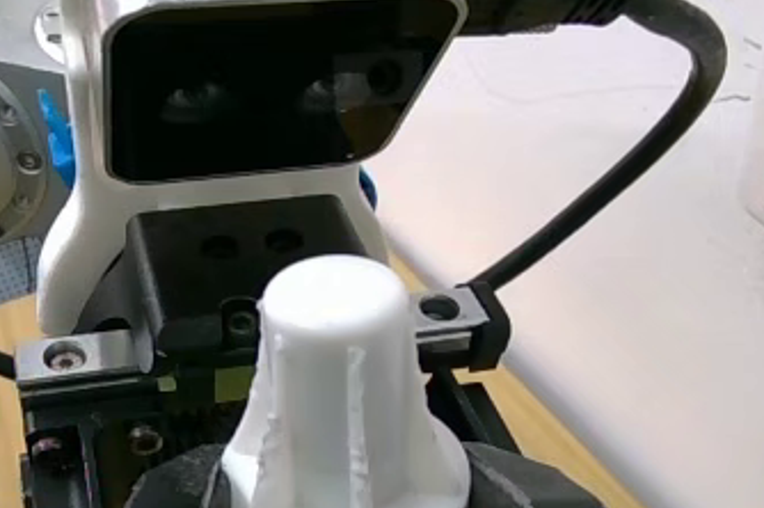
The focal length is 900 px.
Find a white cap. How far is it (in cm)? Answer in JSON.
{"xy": [351, 483], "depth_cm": 8.4}
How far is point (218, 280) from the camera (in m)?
0.140
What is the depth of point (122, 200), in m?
0.146
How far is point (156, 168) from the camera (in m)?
0.134
